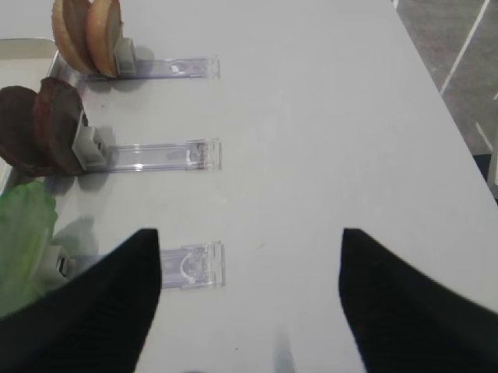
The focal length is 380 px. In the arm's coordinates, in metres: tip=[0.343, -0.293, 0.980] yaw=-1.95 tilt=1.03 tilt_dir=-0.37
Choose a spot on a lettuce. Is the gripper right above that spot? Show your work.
Lettuce: pixel (23, 242)
Going straight down, the gripper lands: below the image
Error right in the image ~ -0.165 m
Error up in the image ~ 0.073 m
Image right, in the arm's axes = (cos(yaw), sin(yaw)) = (cos(-1.95), sin(-1.95)) = (-0.370, -0.929)
Image up, in the arm's axes = (-sin(yaw), cos(yaw)) = (0.929, -0.370)
Move = error right * image right + error up * image up = -0.165 * (-0.370, -0.929) + 0.073 * (0.929, -0.370) = (0.129, 0.126) m
Target = tip + move = (0.343, -0.293) + (0.129, 0.126) = (0.472, -0.167) m
Length of the move = sqrt(0.129**2 + 0.126**2) = 0.180 m
Lined up (within 0.02 m)? 0.180 >= 0.02, so no
